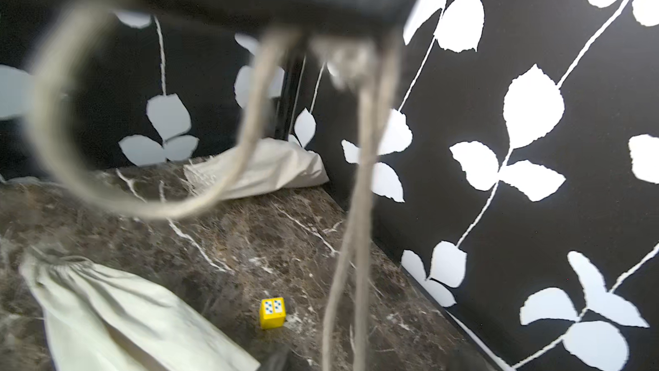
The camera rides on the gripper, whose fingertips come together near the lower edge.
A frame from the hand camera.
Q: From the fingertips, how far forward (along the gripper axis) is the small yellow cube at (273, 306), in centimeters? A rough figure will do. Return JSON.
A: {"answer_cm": 23}
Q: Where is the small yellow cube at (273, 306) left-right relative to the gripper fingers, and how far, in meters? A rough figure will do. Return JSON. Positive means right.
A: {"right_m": -0.13}
